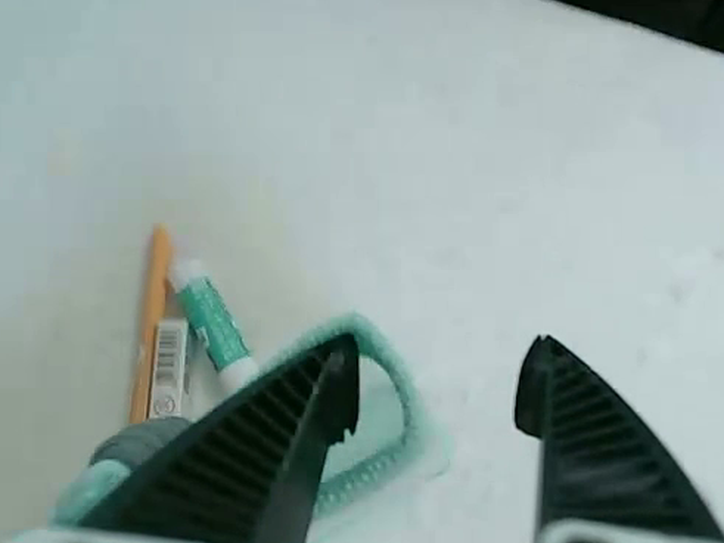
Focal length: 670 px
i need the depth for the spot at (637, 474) 91mm
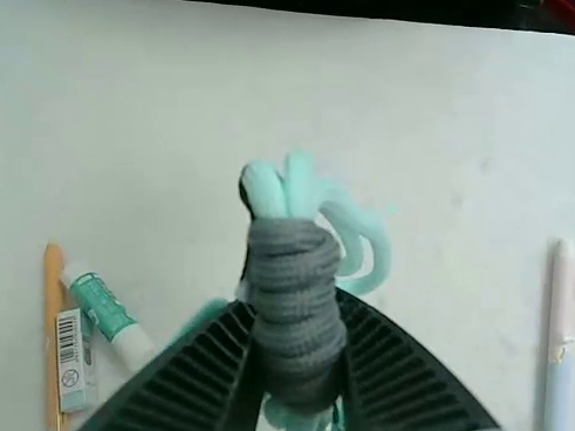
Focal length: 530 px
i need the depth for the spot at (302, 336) 107mm
